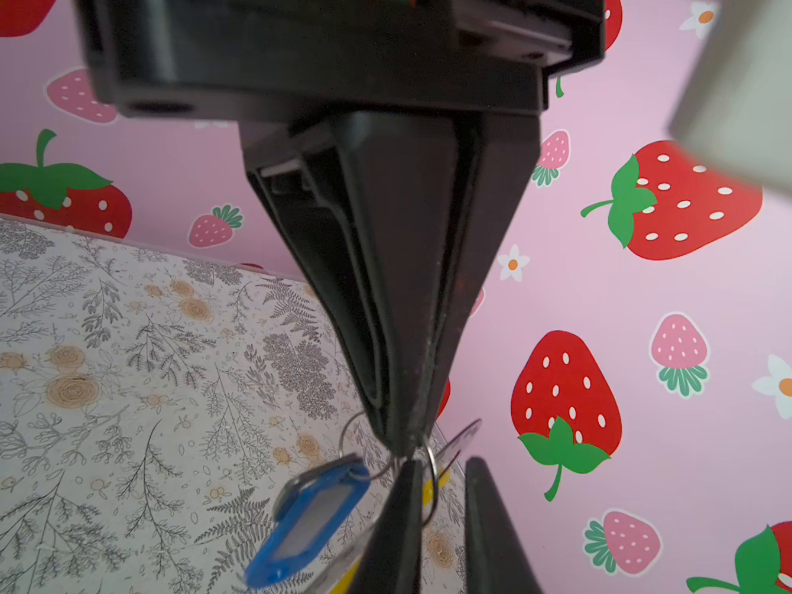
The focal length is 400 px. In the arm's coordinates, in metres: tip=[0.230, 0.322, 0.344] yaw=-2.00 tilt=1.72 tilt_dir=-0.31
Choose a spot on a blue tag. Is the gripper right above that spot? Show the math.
Blue tag: at (312, 525)
Going straight down, the gripper lands: below the image
Error right in the image ≈ -0.013 m
Error up in the image ≈ 0.012 m
Image right, in the arm's axes = (cos(yaw), sin(yaw)) = (cos(-2.00), sin(-2.00)) = (-0.416, -0.909)
Image up, in the arm's axes = (-sin(yaw), cos(yaw)) = (0.909, -0.416)
Move = error right × image right + error up × image up = -0.013 × (-0.416, -0.909) + 0.012 × (0.909, -0.416) = (0.016, 0.007) m
Target = tip + move = (0.230, 0.322) + (0.016, 0.007) = (0.246, 0.329) m
Length of the move = √(0.016² + 0.007²) = 0.017 m
Lined up (within 0.02 m)? 0.017 < 0.02, so yes
